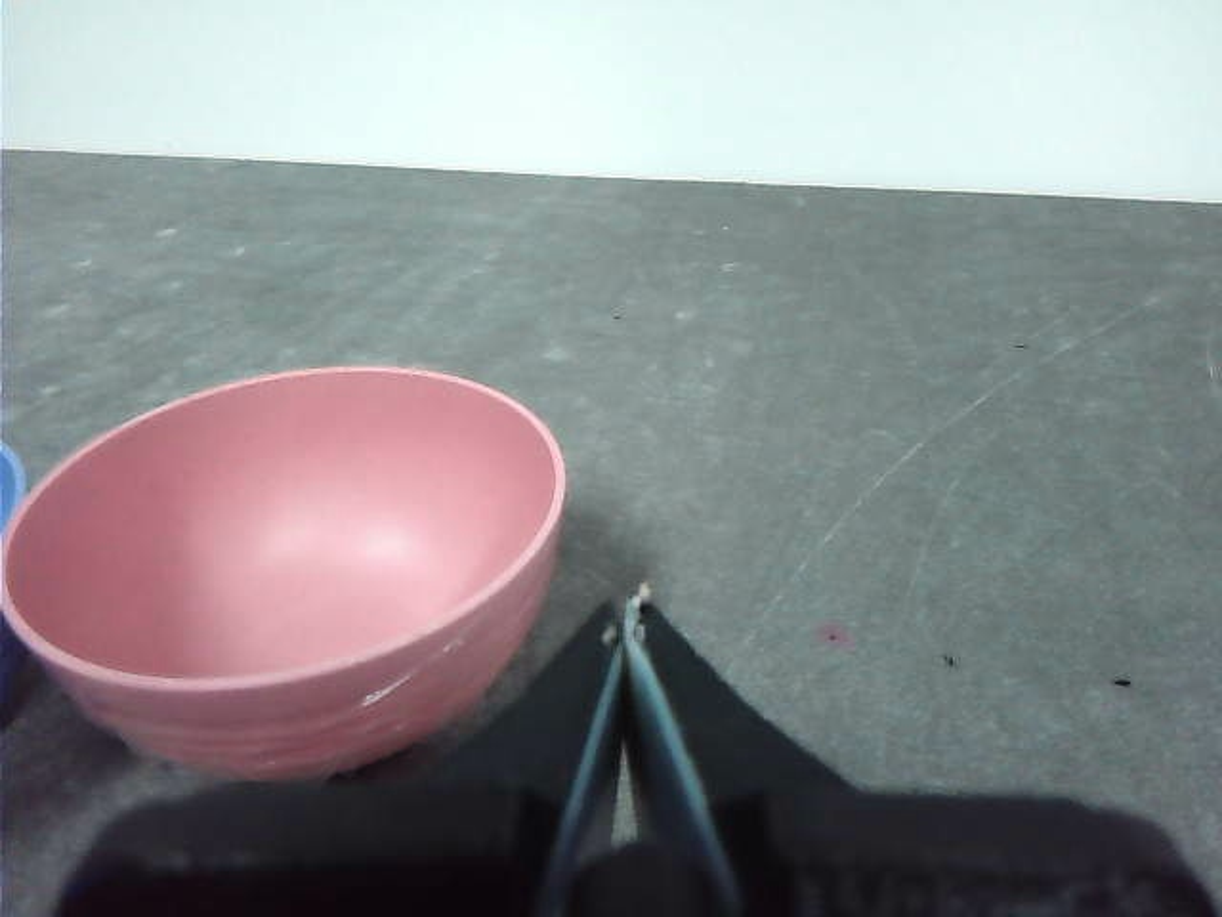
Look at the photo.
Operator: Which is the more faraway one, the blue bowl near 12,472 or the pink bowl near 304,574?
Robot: pink bowl
